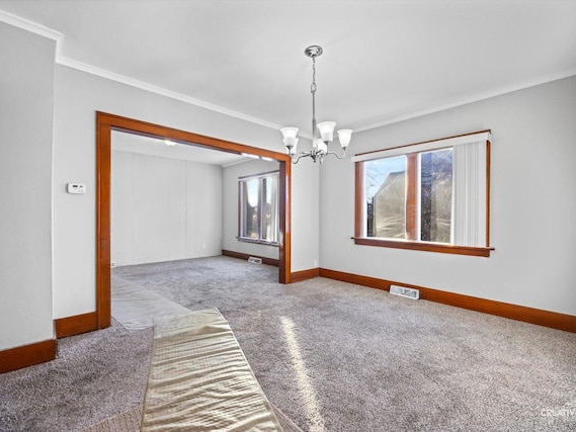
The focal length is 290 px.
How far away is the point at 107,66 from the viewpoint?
2857 millimetres

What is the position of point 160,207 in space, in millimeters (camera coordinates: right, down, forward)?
(-3126, -197, 7080)

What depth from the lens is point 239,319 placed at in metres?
3.17

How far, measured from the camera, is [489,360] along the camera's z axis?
224 centimetres

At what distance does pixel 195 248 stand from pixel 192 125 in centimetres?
465

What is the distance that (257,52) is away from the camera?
2.53m

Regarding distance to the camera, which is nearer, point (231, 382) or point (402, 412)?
point (231, 382)

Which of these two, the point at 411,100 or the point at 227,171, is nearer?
the point at 411,100

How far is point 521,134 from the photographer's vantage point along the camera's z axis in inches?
121

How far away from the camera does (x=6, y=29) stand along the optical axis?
219 centimetres

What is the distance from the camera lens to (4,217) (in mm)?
2156

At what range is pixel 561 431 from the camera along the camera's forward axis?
4.93ft

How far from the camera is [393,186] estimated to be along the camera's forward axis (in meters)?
4.36

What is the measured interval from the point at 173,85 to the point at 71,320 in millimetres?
2635

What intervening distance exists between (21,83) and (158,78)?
3.81 feet

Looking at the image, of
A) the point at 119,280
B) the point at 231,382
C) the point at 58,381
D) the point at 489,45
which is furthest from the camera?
the point at 119,280

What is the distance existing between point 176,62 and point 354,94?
1978mm

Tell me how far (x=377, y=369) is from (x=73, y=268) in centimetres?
291

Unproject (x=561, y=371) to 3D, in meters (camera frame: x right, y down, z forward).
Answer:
(2.02, 1.15, 2.07)

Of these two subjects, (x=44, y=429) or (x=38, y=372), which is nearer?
(x=44, y=429)

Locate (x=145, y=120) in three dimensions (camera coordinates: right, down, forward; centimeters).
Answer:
(-161, -107, 326)

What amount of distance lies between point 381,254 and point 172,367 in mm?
3753

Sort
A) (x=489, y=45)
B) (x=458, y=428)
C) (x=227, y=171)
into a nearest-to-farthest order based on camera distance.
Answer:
(x=458, y=428)
(x=489, y=45)
(x=227, y=171)
